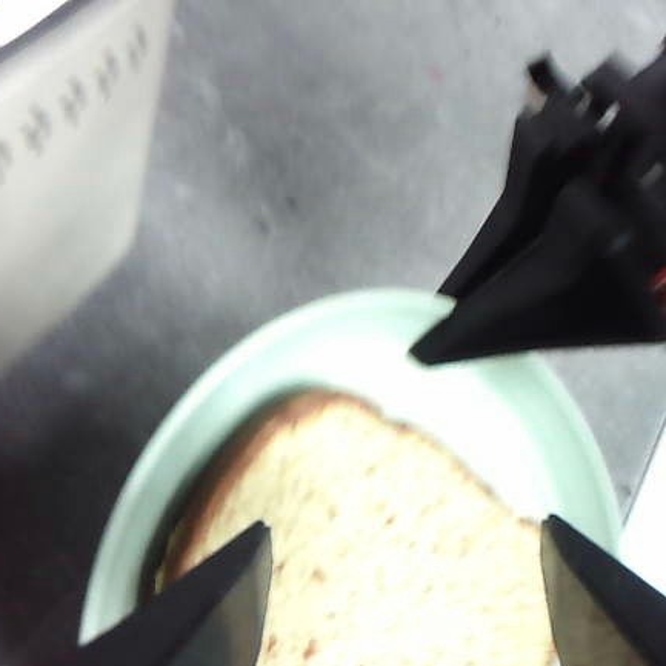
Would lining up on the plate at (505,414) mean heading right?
Yep.
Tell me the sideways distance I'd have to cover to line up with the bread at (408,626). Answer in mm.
Left: 1mm.
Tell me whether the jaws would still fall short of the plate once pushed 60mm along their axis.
Yep.
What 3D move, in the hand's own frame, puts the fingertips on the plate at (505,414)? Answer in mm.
Right: 35mm, down: 36mm, forward: 134mm.
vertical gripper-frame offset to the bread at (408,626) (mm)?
Down: 65mm.
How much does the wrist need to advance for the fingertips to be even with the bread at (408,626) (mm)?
53mm.
